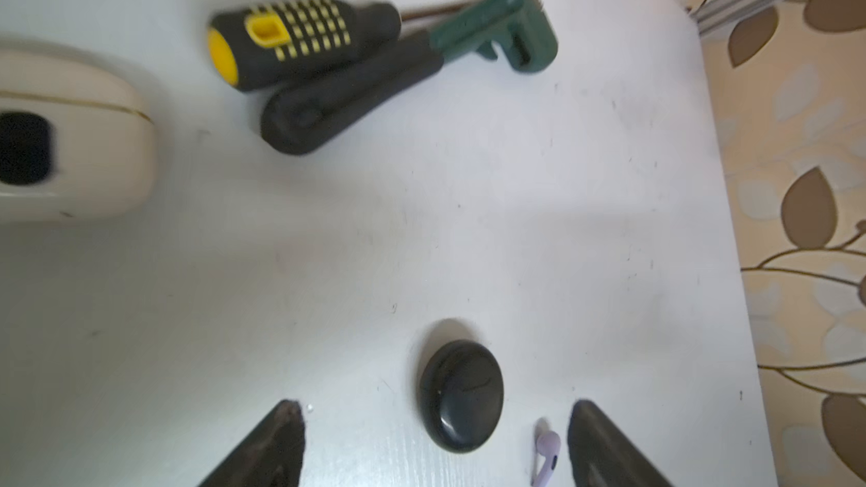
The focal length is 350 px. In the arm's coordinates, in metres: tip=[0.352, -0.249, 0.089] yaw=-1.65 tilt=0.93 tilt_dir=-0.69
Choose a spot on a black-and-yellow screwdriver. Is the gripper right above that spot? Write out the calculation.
Black-and-yellow screwdriver: pixel (297, 40)
Going straight down, the gripper lands at: (331, 385)
Offset right in the picture: about -0.035 m
Offset up in the picture: about 0.127 m
Picture right, in the arm's axes = (cos(yaw), sin(yaw)) = (cos(-1.65), sin(-1.65)) = (-0.079, -0.997)
Picture up, in the arm's axes = (-sin(yaw), cos(yaw)) = (0.997, -0.079)
Move = offset right * picture right + offset up * picture up = -0.035 * (-0.079, -0.997) + 0.127 * (0.997, -0.079) = (0.129, 0.025) m
Goal = tip + move = (0.352, -0.249) + (0.129, 0.025) = (0.481, -0.224) m
Length of the move = sqrt(0.129^2 + 0.025^2) = 0.131 m
Lined up (within 0.02 m)? 0.131 >= 0.02, so no
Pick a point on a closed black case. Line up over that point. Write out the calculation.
Closed black case: pixel (461, 395)
Going straight down, the gripper lands at: (331, 385)
Offset right in the picture: about 0.057 m
Offset up in the picture: about -0.007 m
Picture right, in the arm's axes = (cos(yaw), sin(yaw)) = (cos(-1.65), sin(-1.65)) = (-0.079, -0.997)
Picture up, in the arm's axes = (-sin(yaw), cos(yaw)) = (0.997, -0.079)
Move = offset right * picture right + offset up * picture up = 0.057 * (-0.079, -0.997) + (-0.007) * (0.997, -0.079) = (-0.011, -0.056) m
Goal = tip + move = (0.352, -0.249) + (-0.011, -0.056) = (0.341, -0.305) m
Length of the move = sqrt((-0.011)^2 + (-0.056)^2) = 0.057 m
Lined up before the move (within 0.02 m)? 0.057 >= 0.02, so no
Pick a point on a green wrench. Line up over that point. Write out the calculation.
Green wrench: pixel (490, 30)
Going straight down, the gripper lands at: (331, 385)
Offset right in the picture: about 0.079 m
Offset up in the picture: about 0.194 m
Picture right, in the arm's axes = (cos(yaw), sin(yaw)) = (cos(-1.65), sin(-1.65)) = (-0.079, -0.997)
Picture up, in the arm's axes = (-sin(yaw), cos(yaw)) = (0.997, -0.079)
Move = offset right * picture right + offset up * picture up = 0.079 * (-0.079, -0.997) + 0.194 * (0.997, -0.079) = (0.187, -0.094) m
Goal = tip + move = (0.352, -0.249) + (0.187, -0.094) = (0.539, -0.343) m
Length of the move = sqrt(0.187^2 + (-0.094)^2) = 0.209 m
Lined up before the move (within 0.02 m)? 0.209 >= 0.02, so no
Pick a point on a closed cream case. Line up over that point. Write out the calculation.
Closed cream case: pixel (45, 129)
Going straight down, the gripper lands at: (331, 385)
Offset right in the picture: about -0.095 m
Offset up in the picture: about 0.074 m
Picture right, in the arm's axes = (cos(yaw), sin(yaw)) = (cos(-1.65), sin(-1.65)) = (-0.079, -0.997)
Picture up, in the arm's axes = (-sin(yaw), cos(yaw)) = (0.997, -0.079)
Move = offset right * picture right + offset up * picture up = -0.095 * (-0.079, -0.997) + 0.074 * (0.997, -0.079) = (0.081, 0.089) m
Goal = tip + move = (0.352, -0.249) + (0.081, 0.089) = (0.433, -0.160) m
Length of the move = sqrt(0.081^2 + 0.089^2) = 0.120 m
Lined up before the move (within 0.02 m)? 0.120 >= 0.02, so no
